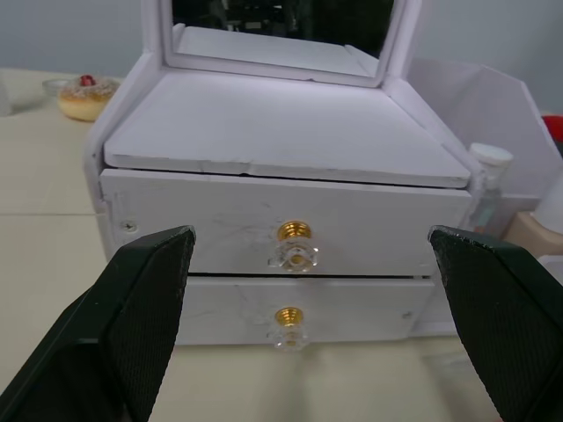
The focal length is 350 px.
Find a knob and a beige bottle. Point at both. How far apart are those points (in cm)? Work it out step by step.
Knob: pixel (288, 333), depth ≈ 17.1 cm
Beige bottle: pixel (537, 230), depth ≈ 20.7 cm
Difference across the image ≈ 16.0 cm
Depth difference = 20.7 − 17.1 = 3.6 cm
Straight-line distance = √(difference across the image² + depth difference²) = √(16.0² + 3.6²) = 16.4 cm
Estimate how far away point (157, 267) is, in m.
0.074
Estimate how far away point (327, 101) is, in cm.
21.2
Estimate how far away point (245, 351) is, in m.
0.197
